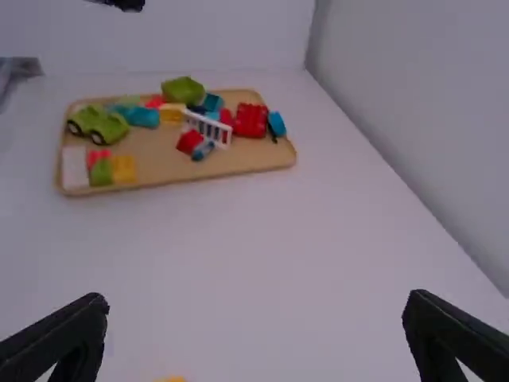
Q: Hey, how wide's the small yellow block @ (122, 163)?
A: The width of the small yellow block @ (122, 163) is 0.033 meters.
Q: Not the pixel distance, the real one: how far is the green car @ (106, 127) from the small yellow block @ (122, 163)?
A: The green car @ (106, 127) and the small yellow block @ (122, 163) sit about 0.100 meters from each other.
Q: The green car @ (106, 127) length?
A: The physical length of the green car @ (106, 127) comes to roughly 0.090 meters.
